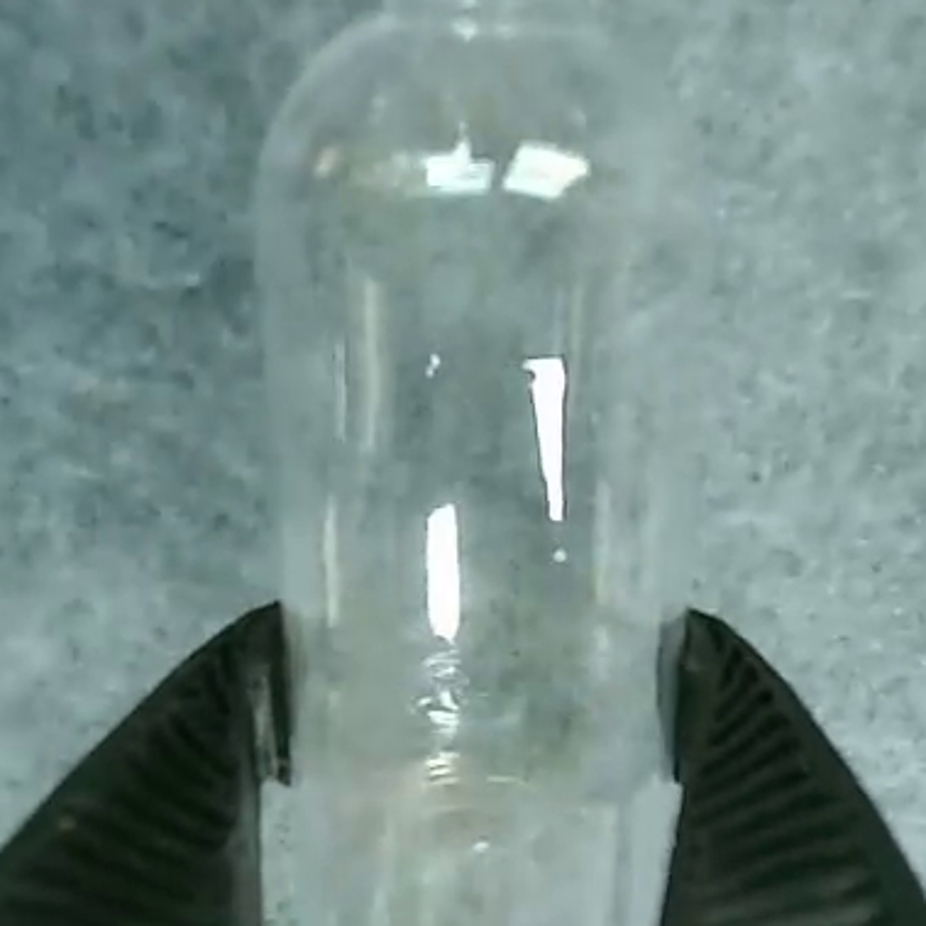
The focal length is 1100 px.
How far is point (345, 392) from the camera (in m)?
0.123
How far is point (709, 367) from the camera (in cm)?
12.7
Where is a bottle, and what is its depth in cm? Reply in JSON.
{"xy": [460, 265], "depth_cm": 11.5}
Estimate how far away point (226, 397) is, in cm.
12.8
